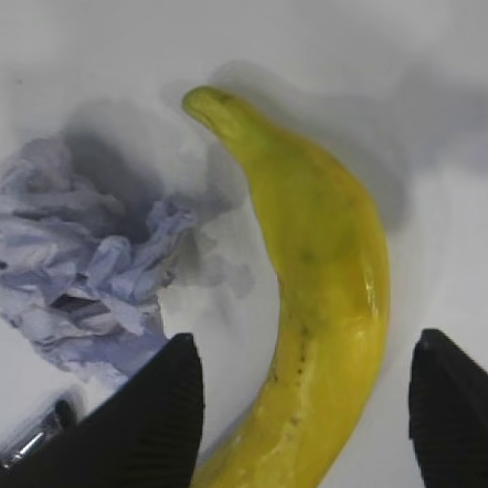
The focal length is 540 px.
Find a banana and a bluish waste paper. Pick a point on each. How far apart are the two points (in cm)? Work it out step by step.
Banana: pixel (316, 212), depth ≈ 14.9 cm
Bluish waste paper: pixel (70, 282), depth ≈ 15.4 cm
Gap in the image plane ≈ 7.2 cm
Depth gap = 15.4 - 14.9 = 0.5 cm
Total distance = √(gap in the image plane² + depth gap²) = √(7.2² + 0.5²) = 7.2 cm
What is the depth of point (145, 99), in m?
0.177
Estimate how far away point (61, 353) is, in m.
0.168
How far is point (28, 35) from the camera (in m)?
0.178
